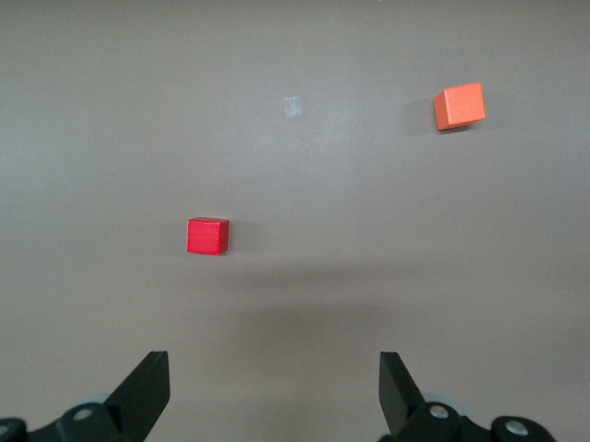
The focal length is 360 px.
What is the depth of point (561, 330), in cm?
55.2
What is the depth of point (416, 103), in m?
0.530
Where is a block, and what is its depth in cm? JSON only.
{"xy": [459, 103], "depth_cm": 48.6}
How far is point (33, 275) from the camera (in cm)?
59.2
